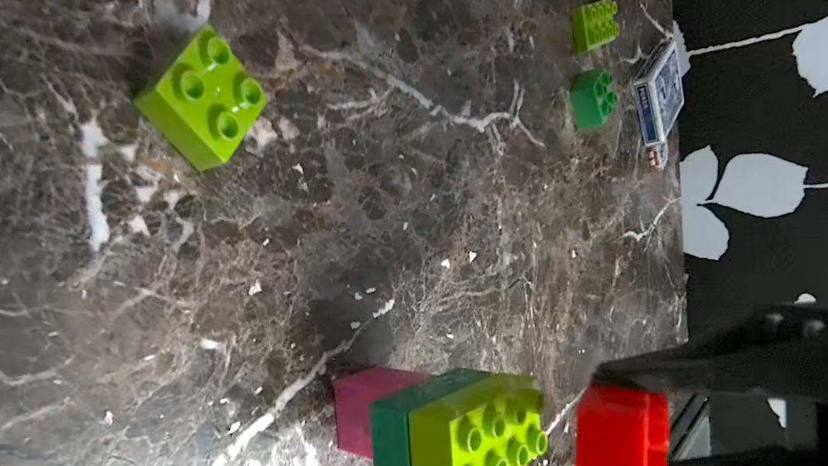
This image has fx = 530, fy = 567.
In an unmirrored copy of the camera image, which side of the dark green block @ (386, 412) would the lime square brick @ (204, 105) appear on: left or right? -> left
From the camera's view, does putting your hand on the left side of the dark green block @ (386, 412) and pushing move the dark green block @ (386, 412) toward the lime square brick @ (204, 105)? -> no
